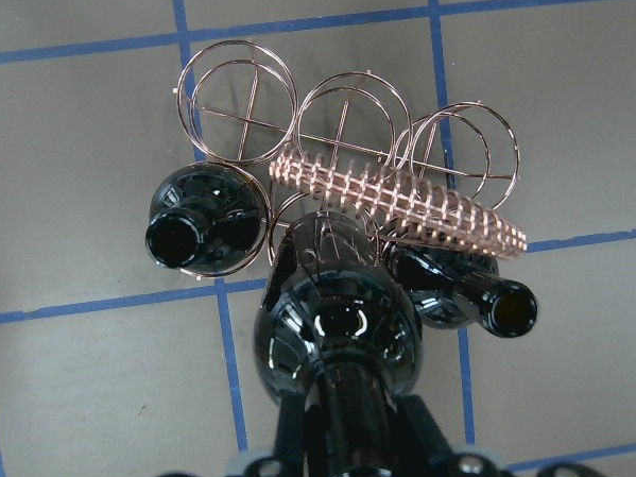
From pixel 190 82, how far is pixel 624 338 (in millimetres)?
512

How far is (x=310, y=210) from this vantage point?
469mm

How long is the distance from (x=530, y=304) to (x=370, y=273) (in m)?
0.09

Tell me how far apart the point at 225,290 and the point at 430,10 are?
33.0cm

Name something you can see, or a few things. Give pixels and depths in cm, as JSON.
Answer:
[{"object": "held bottle", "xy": [336, 319], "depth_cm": 18.4}, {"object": "twisted handle", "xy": [398, 197], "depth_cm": 16.4}]

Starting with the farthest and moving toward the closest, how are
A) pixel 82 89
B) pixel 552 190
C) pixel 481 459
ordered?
pixel 552 190 → pixel 82 89 → pixel 481 459

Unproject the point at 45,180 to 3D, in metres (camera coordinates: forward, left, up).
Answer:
(0.457, 0.253, 0.054)

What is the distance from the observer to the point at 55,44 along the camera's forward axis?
17.48 inches

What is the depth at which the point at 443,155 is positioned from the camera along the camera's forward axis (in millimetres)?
482

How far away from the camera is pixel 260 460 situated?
0.372 feet

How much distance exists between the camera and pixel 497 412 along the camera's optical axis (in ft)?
1.71

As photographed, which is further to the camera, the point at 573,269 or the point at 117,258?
the point at 573,269

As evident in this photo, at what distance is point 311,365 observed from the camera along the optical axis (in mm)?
171

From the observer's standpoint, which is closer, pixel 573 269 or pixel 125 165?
pixel 125 165

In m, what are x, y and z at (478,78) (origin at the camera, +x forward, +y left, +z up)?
(0.476, -0.154, 0.154)

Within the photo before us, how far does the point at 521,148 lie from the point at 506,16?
0.12 m

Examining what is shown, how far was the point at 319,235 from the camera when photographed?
0.872 ft

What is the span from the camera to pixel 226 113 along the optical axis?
46.3cm
